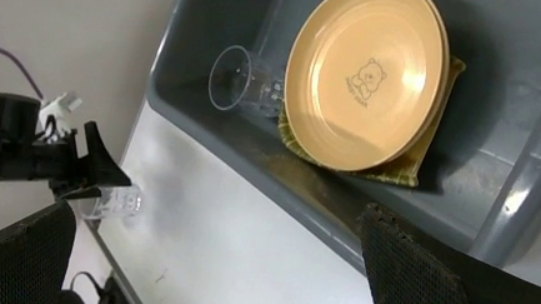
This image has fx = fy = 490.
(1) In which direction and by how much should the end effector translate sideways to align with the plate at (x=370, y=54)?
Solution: Something like 14.5 centimeters to the right.
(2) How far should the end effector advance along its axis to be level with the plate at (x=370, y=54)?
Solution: Close to 32.7 centimeters.
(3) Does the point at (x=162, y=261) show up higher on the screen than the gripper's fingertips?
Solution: No.
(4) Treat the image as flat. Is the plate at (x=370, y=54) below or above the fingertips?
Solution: The plate at (x=370, y=54) appears above the fingertips in the image.
